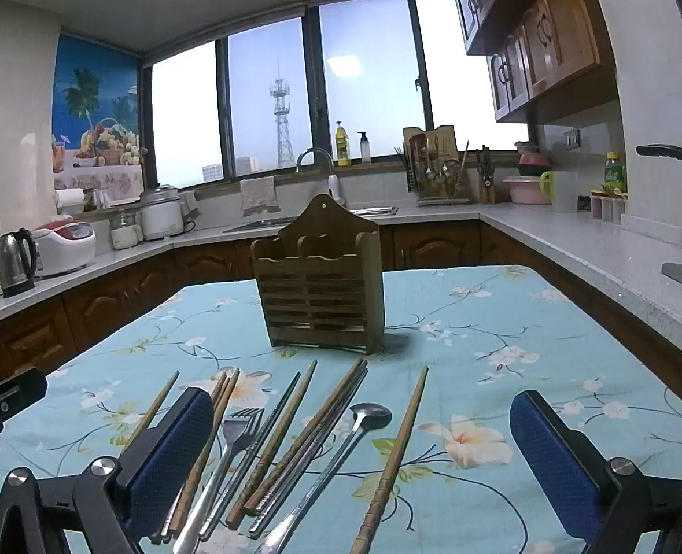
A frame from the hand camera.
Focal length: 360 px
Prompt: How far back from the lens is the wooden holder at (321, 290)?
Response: approx. 0.411 m

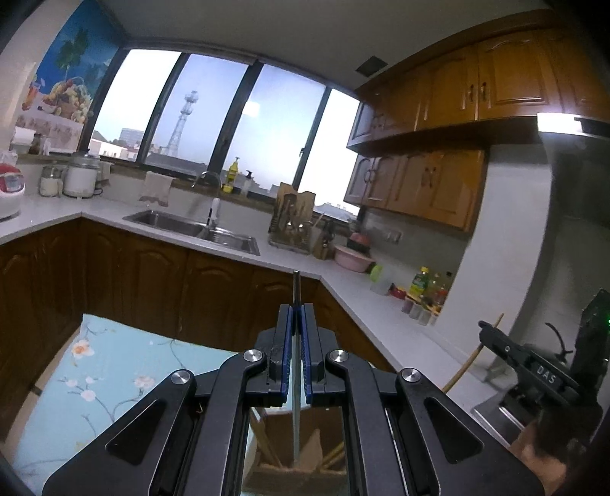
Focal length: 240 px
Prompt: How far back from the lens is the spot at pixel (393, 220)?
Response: approx. 1.642 m

